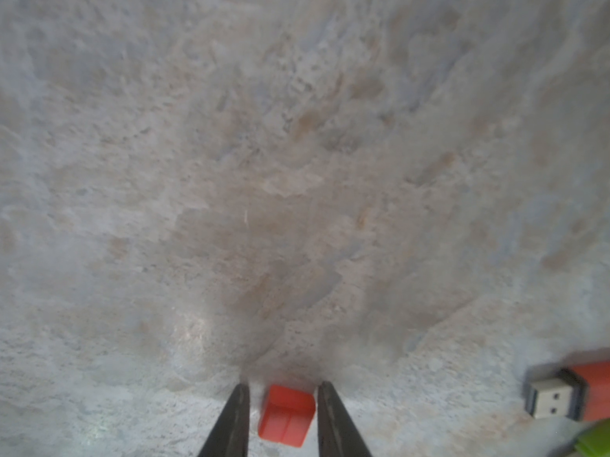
What is the distance between the tabletop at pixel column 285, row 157 and the red cap at pixel column 286, row 415, measured point to point?
~78 mm
How wide should I open the fingers to get around the red cap?
~17 mm
depth from camera for the tabletop
~74 mm
For this image, determine the depth of the red cap.
~90 mm
